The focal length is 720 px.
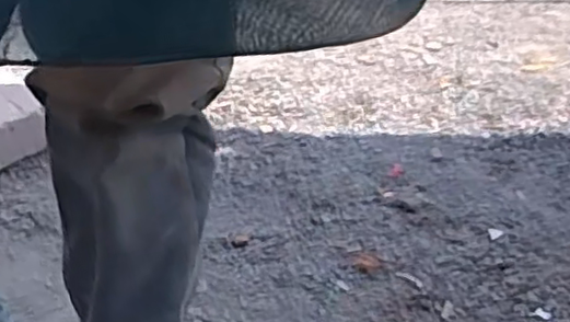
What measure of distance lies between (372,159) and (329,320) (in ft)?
1.284

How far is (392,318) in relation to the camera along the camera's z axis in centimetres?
88.7

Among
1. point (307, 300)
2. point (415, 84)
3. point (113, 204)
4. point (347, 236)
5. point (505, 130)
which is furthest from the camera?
point (415, 84)

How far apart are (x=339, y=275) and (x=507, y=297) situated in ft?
0.700

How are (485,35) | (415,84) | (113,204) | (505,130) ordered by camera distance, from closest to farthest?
(113,204), (505,130), (415,84), (485,35)

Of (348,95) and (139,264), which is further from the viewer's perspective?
(348,95)

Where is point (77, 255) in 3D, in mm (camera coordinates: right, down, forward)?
(-160, 73, 545)

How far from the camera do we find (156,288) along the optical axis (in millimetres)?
531

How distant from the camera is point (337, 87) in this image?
1.408 meters

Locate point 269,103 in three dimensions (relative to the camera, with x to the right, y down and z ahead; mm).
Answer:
(-29, -107, 1341)

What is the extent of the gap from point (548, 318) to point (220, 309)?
40.2cm

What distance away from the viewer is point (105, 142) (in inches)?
18.34

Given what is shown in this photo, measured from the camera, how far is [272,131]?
125.2cm

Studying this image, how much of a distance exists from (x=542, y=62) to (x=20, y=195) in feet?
3.505

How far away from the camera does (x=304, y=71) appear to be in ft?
4.792

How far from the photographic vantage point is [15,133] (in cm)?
107.4

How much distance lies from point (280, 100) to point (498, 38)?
0.576 meters

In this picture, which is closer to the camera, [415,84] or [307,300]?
[307,300]

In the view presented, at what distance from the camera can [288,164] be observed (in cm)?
116.7

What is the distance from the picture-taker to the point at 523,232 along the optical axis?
3.449 feet

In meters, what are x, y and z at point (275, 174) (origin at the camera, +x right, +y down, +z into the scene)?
(-0.016, 0.022, 1.135)

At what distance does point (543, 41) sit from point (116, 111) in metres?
1.404

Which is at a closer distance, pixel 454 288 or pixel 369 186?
pixel 454 288
